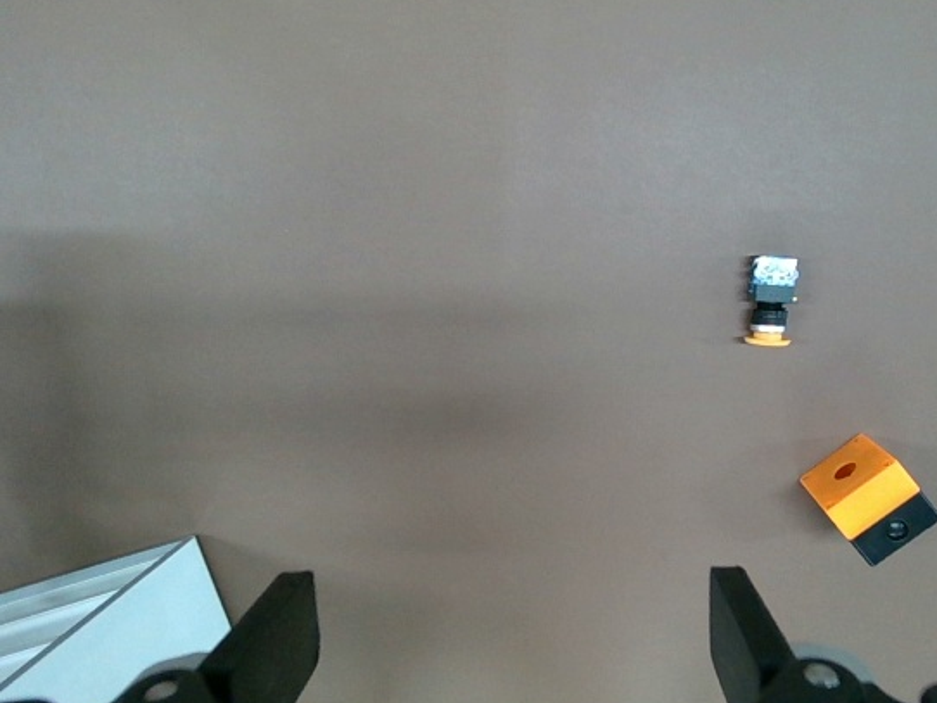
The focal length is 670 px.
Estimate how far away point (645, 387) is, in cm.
61.3
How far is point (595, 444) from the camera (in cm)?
62.5
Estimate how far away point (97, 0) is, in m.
0.578
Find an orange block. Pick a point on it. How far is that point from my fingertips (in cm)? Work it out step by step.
Where the fingertips would meet: at (513, 581), depth ≈ 16.4 cm
Orange block: at (858, 482), depth ≈ 55.2 cm
Ahead = object depth - fingertip depth = 55.2 - 16.4 = 38.8 cm
Right of the fingertips ≈ 26.1 cm
Down from the fingertips ≈ 6.1 cm
Total distance = √(ahead² + right² + down²) = √(38.8² + 26.1² + 6.1²) = 47.2 cm
